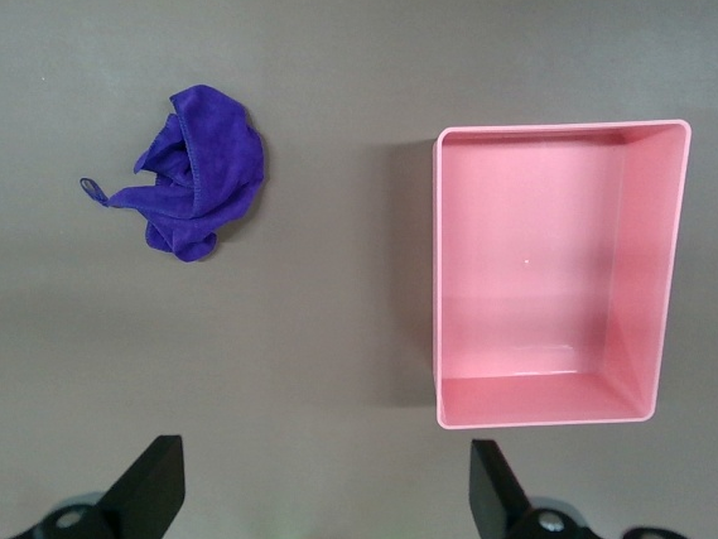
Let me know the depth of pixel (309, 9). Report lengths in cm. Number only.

52.4

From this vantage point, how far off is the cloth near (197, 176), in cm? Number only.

51.2

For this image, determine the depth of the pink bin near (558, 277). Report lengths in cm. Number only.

59.5

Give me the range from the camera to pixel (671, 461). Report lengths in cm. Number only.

66.3

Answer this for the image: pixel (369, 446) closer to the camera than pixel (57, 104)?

No.

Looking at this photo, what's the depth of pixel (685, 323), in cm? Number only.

61.1

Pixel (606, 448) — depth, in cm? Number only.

65.9

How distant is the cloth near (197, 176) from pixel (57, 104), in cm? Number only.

19.7

